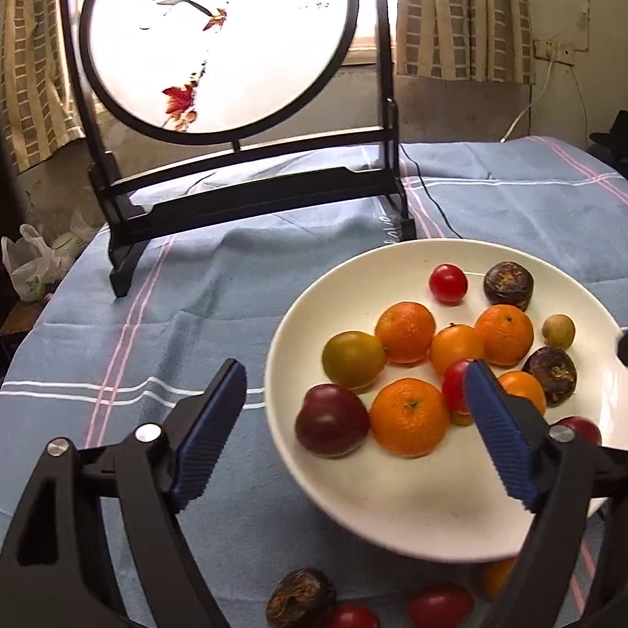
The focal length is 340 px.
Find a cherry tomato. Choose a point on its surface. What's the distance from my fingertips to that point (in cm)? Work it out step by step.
Where the fingertips would meet: at (353, 365), depth ≈ 13.1 cm
Cherry tomato: at (447, 283), depth ≈ 26.3 cm
Ahead = object depth - fingertip depth = 26.3 - 13.1 = 13.2 cm
Right of the fingertips ≈ 7.4 cm
Down from the fingertips ≈ -2.9 cm
Distance = √(ahead² + right² + down²) = √(13.2² + 7.4² + (-2.9)²) = 15.4 cm
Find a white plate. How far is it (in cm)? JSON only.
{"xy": [441, 507], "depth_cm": 15.2}
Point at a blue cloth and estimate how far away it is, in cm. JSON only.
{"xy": [196, 308], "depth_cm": 29.1}
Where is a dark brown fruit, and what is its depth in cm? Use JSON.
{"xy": [549, 366], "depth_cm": 19.2}
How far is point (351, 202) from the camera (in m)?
0.444
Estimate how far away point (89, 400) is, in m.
0.211
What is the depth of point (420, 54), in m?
0.767
